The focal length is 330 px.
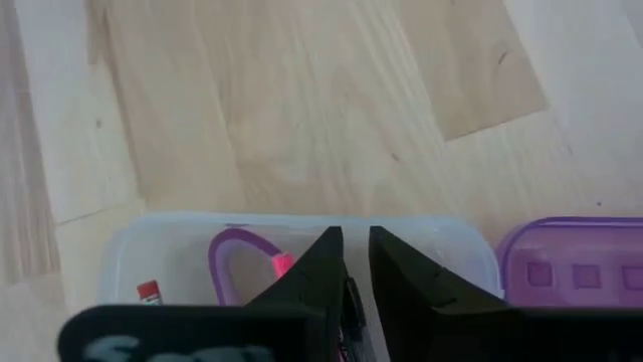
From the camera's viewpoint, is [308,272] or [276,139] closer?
[308,272]

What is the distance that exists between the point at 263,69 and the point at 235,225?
7.6cm

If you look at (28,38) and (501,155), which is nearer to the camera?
(501,155)

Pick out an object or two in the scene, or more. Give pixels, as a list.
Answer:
- dark pen (349, 301)

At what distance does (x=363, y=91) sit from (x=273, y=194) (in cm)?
6.4

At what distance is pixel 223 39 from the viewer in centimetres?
16.1

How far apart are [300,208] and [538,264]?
103mm

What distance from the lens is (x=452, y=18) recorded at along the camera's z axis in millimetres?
153

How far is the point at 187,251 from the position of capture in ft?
0.488

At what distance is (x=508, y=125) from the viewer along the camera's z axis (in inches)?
5.67

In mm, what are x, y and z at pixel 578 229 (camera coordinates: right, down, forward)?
(107, 20, 135)

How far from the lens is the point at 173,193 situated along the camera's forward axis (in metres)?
0.153

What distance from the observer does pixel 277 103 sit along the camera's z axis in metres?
0.154

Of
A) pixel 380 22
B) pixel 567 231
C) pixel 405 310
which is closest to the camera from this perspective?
pixel 405 310

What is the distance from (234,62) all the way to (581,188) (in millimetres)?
167

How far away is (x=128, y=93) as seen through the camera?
0.161 m

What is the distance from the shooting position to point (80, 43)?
167 millimetres

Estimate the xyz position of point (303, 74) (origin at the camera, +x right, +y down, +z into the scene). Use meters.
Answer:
(-0.009, -0.052, 0.155)
